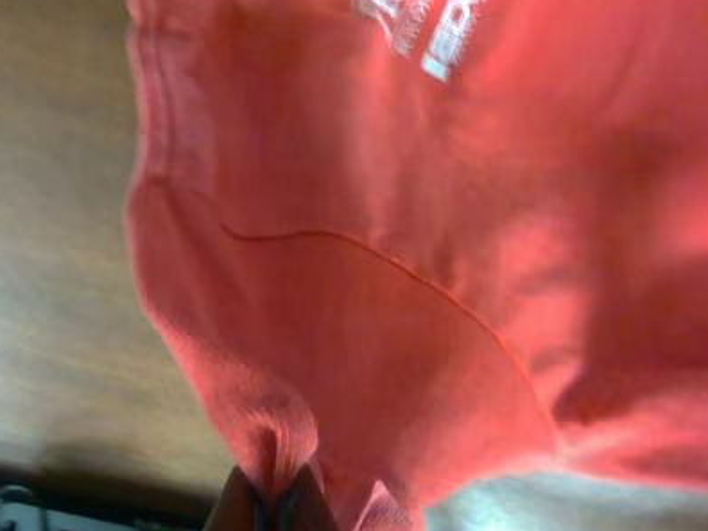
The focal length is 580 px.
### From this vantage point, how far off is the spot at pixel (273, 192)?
32.9 centimetres or so.

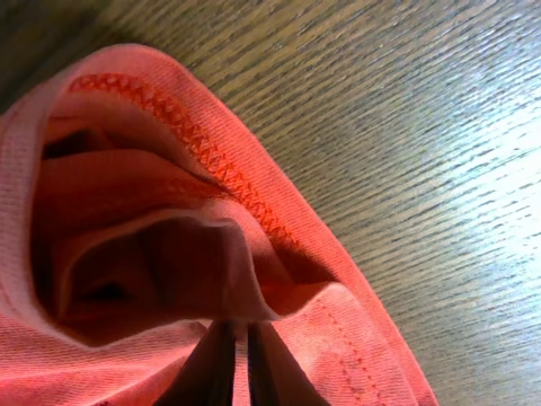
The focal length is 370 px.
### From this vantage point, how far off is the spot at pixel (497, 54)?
7.8 centimetres or so.

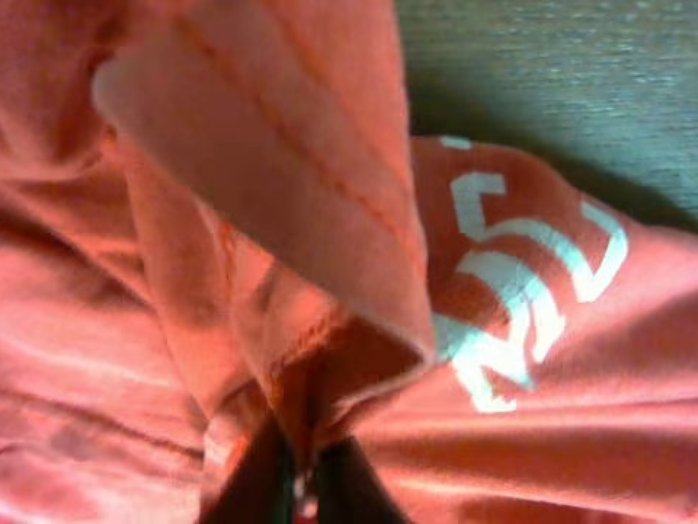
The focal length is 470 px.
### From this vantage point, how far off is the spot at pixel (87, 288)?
11.7 centimetres or so.

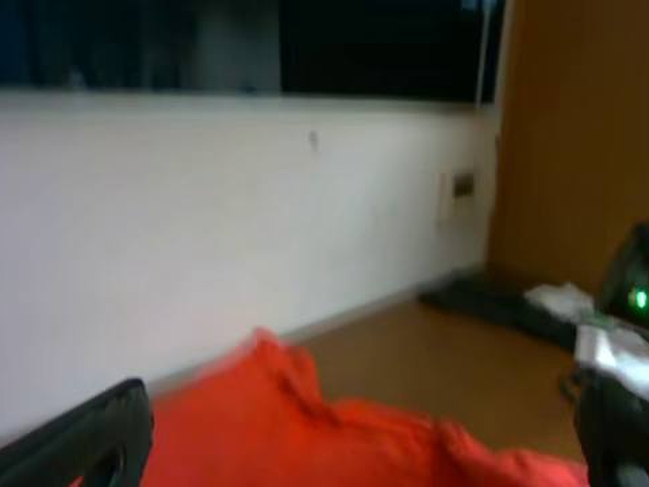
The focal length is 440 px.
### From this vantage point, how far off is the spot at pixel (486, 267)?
110.1 centimetres or so.

